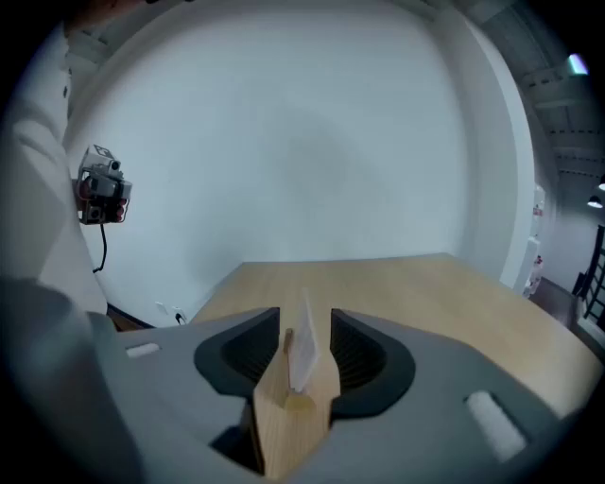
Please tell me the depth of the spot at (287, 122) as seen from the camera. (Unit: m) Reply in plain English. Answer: The spot at (287, 122) appears at a camera distance of 0.414m.
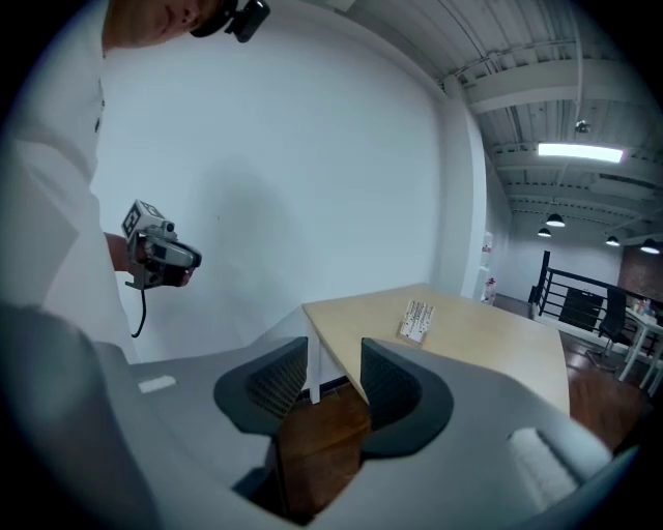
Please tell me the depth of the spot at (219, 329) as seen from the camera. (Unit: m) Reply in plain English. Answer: The spot at (219, 329) appears at a camera distance of 0.578m.
